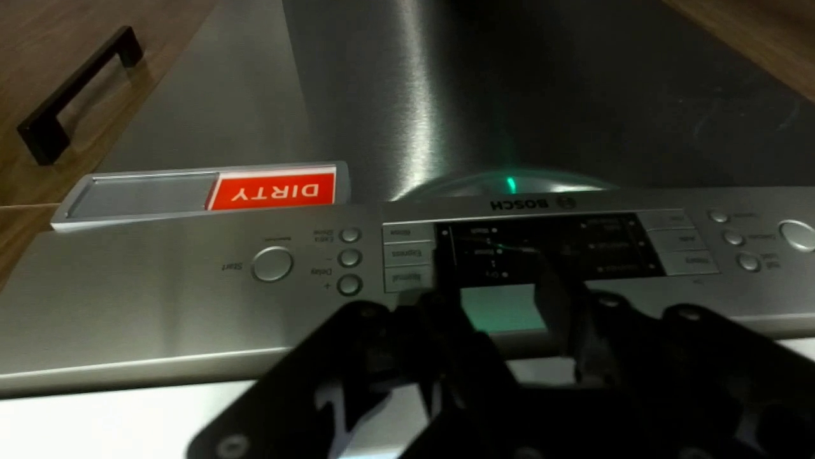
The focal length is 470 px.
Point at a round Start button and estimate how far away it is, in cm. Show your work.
Location: (272, 263)
Opposite edges: (253, 264), (292, 264)
Apparent size = 292 - 253 = 39 px
Actual size ≈ 2.1 cm
Depth = focal length · actual size / apparent size = 470 · 2.1 / 39 = 25.3 cm
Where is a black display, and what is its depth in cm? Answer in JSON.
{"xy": [509, 238], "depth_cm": 25.8}
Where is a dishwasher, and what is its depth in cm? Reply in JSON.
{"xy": [160, 306], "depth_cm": 23.2}
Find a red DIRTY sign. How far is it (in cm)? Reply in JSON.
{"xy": [274, 190], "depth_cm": 29.5}
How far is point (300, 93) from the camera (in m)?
0.402
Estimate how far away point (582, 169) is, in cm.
32.8
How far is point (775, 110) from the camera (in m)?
0.393
